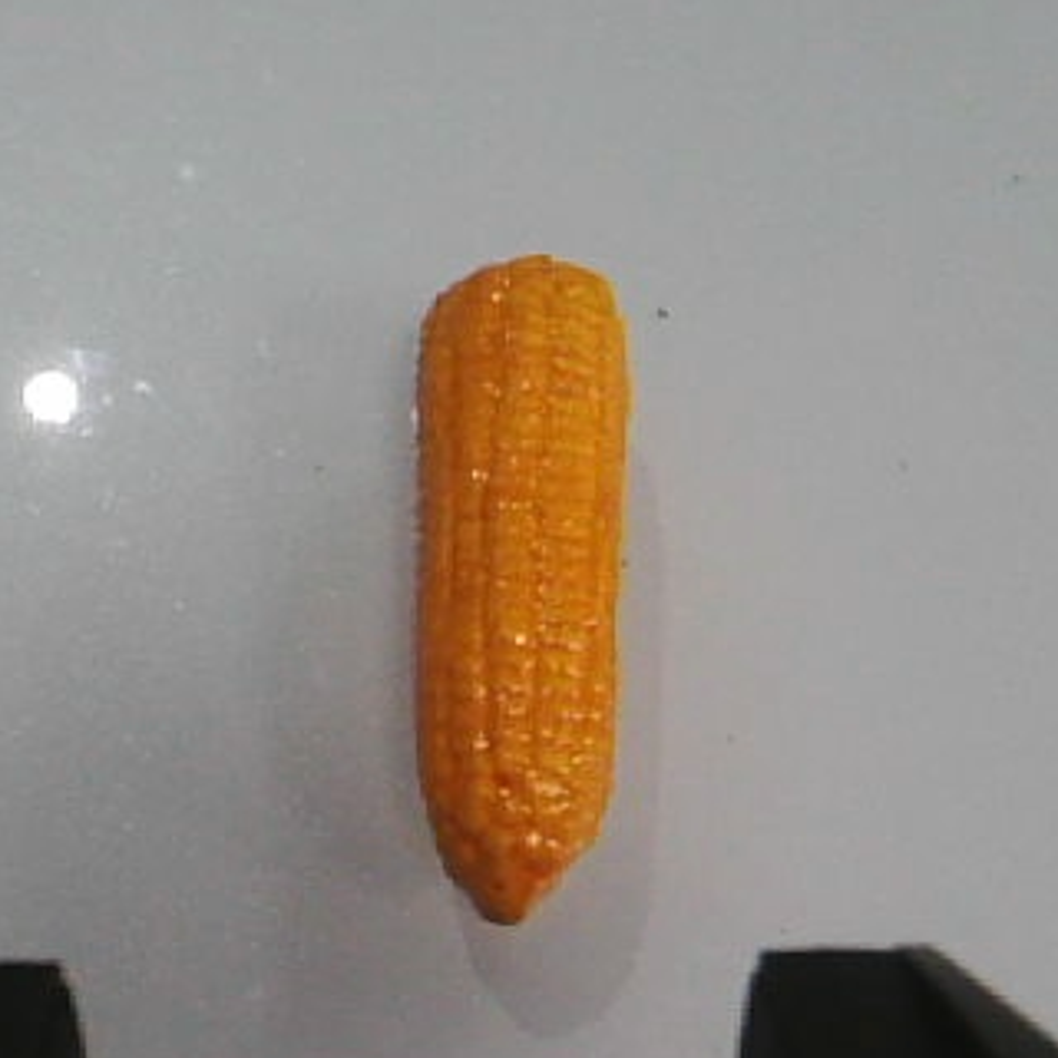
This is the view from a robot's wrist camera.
Q: I'm curious how long the corn near (520, 633) is. In millimetres, please. Reply in plain English.
A: Approximately 132mm.
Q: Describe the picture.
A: A shiny orange-yellow ear of corn without a husk is on a glossy grey surface, with two dark gripper fingers at the bottom edge.
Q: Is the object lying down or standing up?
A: Lying down
Q: narrower than 80mm, the corn near (520, 633)? (Y/N)
A: Y
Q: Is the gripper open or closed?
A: The gripper is open.
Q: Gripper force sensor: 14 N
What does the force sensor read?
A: 14 N
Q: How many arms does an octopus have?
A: Eight arms
